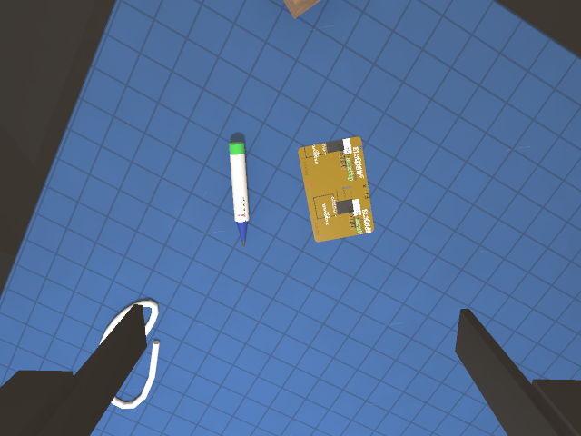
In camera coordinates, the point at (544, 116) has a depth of 33.0 cm.
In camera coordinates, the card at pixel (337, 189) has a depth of 34.5 cm.
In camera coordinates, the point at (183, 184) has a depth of 34.5 cm.
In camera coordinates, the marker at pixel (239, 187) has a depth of 33.3 cm.
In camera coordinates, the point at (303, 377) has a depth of 40.0 cm.
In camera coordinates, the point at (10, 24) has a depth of 93.2 cm.
